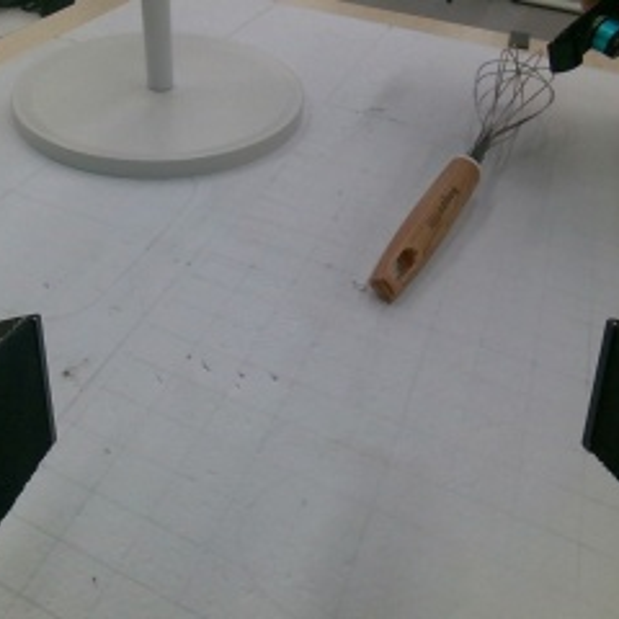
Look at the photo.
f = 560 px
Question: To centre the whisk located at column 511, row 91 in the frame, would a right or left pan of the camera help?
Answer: Right

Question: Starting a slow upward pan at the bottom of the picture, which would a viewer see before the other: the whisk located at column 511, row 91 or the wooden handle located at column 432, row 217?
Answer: The wooden handle

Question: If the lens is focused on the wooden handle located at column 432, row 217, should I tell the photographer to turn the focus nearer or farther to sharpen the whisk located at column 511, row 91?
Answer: Farther

